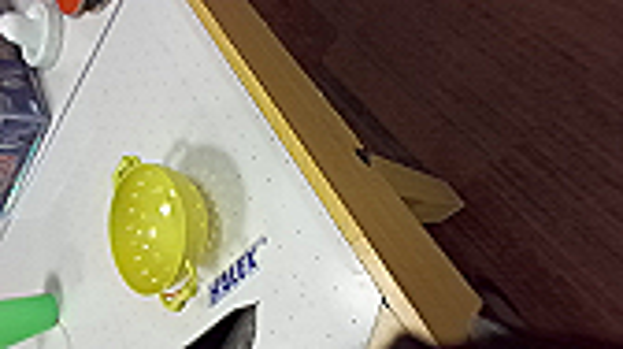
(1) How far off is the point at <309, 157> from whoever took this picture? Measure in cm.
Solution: 24.8
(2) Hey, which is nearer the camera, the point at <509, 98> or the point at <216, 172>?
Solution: point at <216, 172>
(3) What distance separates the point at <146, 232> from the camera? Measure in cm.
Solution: 34.7
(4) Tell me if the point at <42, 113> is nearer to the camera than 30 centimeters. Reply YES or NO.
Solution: NO.
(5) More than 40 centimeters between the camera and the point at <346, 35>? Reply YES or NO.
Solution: YES.
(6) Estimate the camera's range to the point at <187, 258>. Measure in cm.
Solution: 27.9
